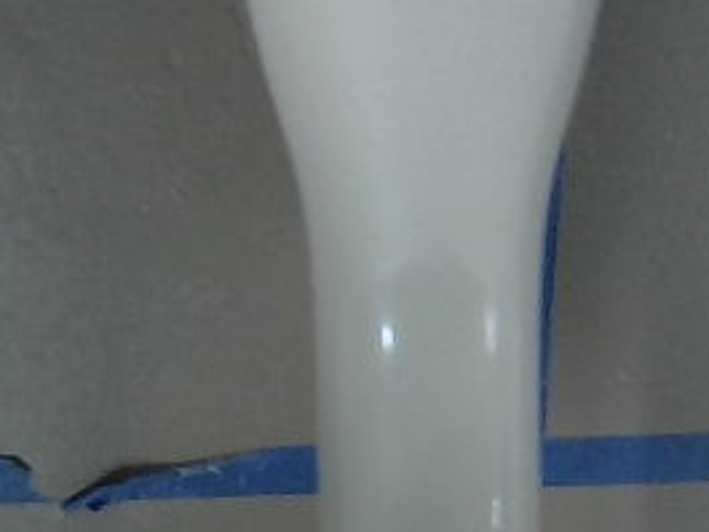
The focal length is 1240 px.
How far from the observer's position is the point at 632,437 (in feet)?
0.714

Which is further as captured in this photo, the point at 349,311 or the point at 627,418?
the point at 627,418

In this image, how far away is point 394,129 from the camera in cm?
12.3

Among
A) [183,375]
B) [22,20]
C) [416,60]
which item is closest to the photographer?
[416,60]

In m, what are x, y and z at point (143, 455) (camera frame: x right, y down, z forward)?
(-0.037, 0.033, 0.213)

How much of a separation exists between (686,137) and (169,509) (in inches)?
4.23

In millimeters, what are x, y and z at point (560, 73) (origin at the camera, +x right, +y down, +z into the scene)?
(21, -20, 129)

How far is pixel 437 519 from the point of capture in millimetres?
128

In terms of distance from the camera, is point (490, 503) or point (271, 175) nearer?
point (490, 503)

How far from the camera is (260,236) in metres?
0.200

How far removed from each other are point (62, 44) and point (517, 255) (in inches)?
3.51

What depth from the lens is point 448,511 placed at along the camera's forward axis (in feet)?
0.419

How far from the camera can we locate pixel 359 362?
12.8cm

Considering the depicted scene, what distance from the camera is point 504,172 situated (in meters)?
0.126

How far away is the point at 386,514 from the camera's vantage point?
128 mm

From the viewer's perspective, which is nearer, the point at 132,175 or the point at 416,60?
the point at 416,60

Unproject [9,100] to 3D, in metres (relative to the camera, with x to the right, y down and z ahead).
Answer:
(-0.052, -0.025, 0.189)

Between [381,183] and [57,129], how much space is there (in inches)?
3.27

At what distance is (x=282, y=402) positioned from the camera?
0.691ft

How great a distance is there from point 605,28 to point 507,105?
7.3cm

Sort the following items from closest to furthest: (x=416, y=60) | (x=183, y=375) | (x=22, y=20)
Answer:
(x=416, y=60) → (x=22, y=20) → (x=183, y=375)

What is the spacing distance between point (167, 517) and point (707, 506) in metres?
0.097

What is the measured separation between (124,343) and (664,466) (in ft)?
0.318
